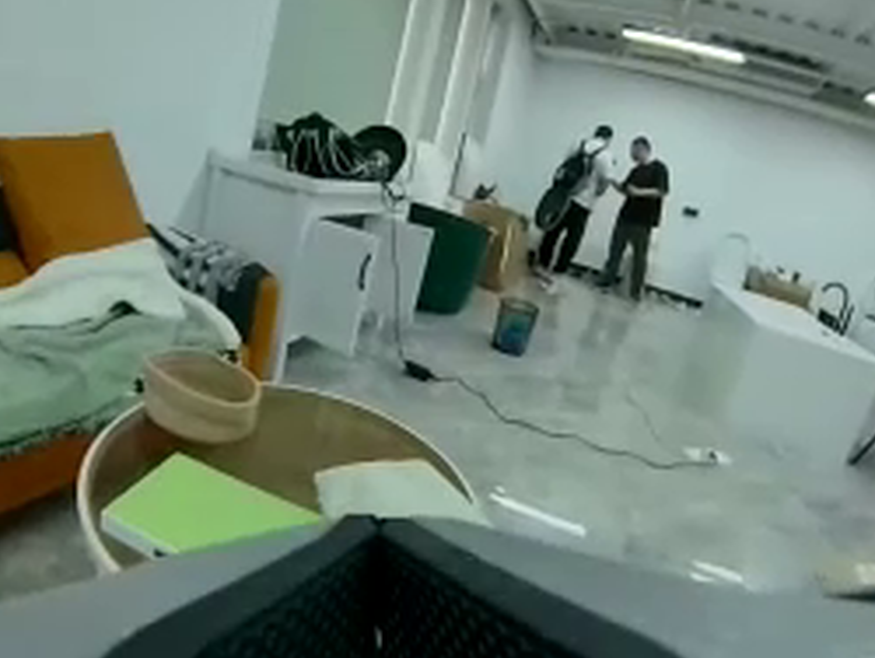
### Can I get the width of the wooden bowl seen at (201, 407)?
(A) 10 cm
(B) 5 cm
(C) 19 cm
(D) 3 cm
(C) 19 cm

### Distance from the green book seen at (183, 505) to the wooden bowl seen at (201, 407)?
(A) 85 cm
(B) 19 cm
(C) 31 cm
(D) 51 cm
(B) 19 cm

